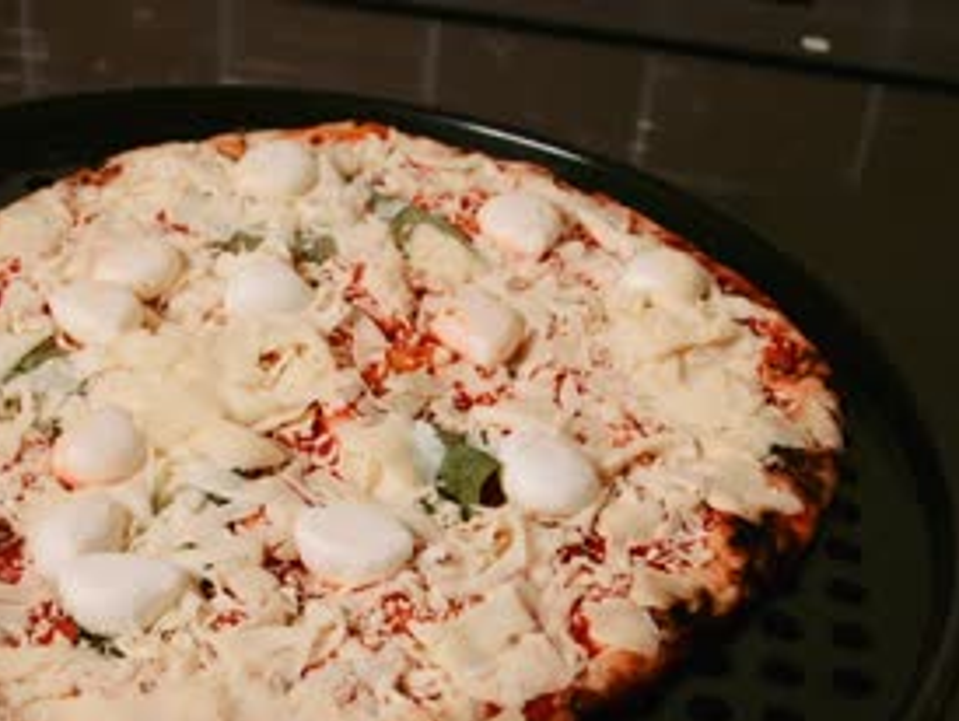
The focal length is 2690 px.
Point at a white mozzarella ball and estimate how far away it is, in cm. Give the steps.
Location: (117, 589)
Edges: (61, 596), (187, 586)
Span in the image = sqrt((187 - 61)**2 + (596 - 586)**2) = 126 px
Physical span ~ 2.9 cm
Depth = focal length * physical span / span in the image = 2690 * 2.9 / 126 = 61.9 cm
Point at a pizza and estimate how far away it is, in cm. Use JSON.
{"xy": [211, 512], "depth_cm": 65.0}
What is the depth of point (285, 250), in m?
0.734
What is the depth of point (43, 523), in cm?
64.5
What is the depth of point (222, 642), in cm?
61.6
